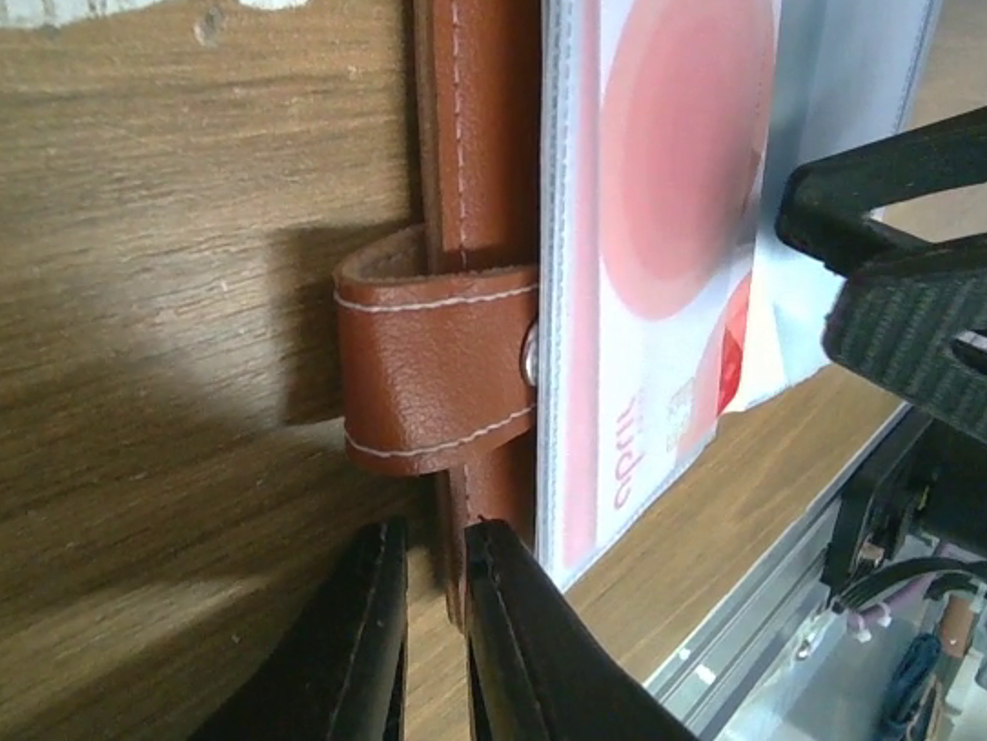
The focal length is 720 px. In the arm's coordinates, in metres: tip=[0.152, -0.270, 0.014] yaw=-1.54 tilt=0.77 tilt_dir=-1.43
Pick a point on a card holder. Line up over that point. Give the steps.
Card holder: at (443, 341)
Where the gripper would land: (429, 563)
Offset right in the picture ≈ -0.005 m
Offset up in the picture ≈ 0.036 m
Picture right, in the arm's axes = (cos(yaw), sin(yaw)) = (cos(-1.54), sin(-1.54)) = (0.031, -1.000)
Picture up, in the arm's axes = (-sin(yaw), cos(yaw)) = (1.000, 0.031)
Move = offset right · picture right + offset up · picture up = -0.005 · (0.031, -1.000) + 0.036 · (1.000, 0.031) = (0.036, 0.006) m
New position = tip + move = (0.152, -0.270) + (0.036, 0.006) = (0.188, -0.264) m
Length of the move = √(0.036² + 0.006²) = 0.036 m
Lined up to begin with (within 0.02 m)? 0.036 ≥ 0.02, so no
